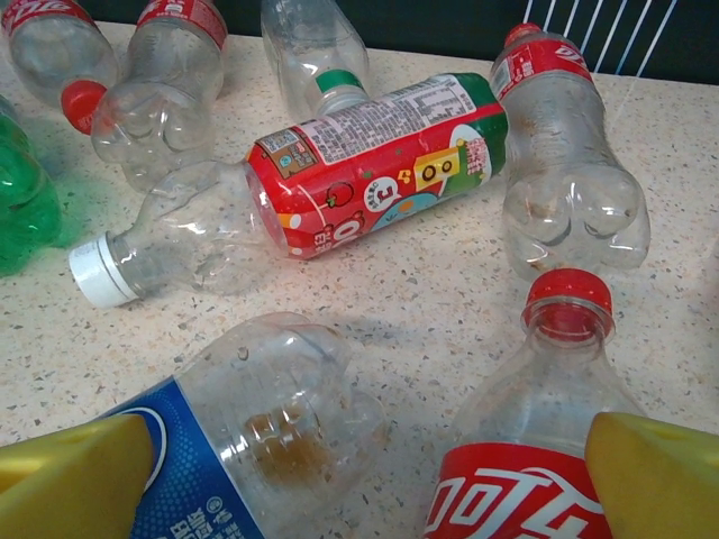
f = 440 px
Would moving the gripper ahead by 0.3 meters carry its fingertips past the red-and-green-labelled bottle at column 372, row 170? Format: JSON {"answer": true}
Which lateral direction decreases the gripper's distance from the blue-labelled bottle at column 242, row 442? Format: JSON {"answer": "left"}
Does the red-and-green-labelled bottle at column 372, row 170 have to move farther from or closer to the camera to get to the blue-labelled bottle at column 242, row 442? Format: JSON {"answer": "closer"}
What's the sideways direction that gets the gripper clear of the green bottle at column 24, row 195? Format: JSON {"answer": "right"}
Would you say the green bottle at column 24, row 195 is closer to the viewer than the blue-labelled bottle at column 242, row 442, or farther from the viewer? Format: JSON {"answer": "farther"}
